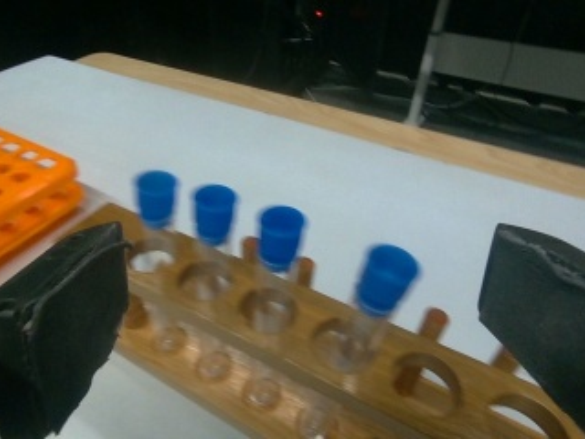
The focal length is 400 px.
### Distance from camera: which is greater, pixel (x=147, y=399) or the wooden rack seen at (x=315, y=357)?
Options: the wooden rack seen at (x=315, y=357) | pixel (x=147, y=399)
pixel (x=147, y=399)

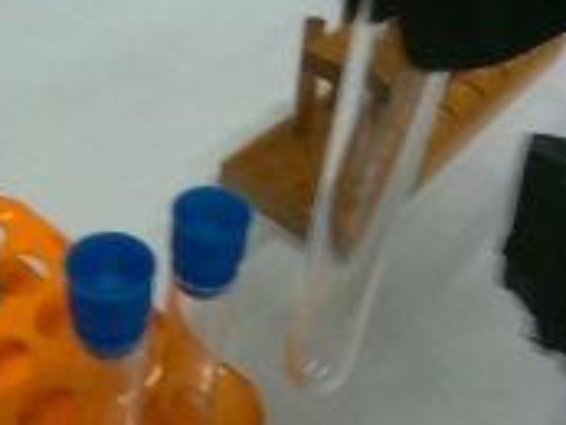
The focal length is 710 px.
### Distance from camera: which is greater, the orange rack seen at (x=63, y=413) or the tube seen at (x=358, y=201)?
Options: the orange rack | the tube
the orange rack

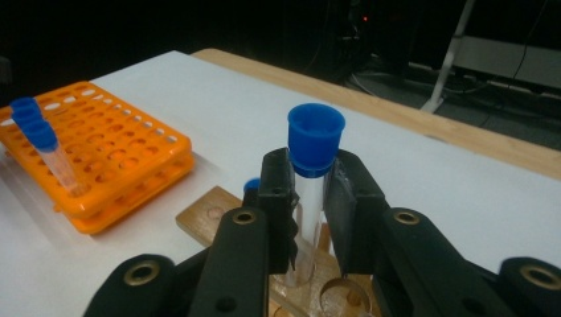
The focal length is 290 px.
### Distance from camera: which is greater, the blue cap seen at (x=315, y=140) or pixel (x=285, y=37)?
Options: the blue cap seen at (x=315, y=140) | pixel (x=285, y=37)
pixel (x=285, y=37)

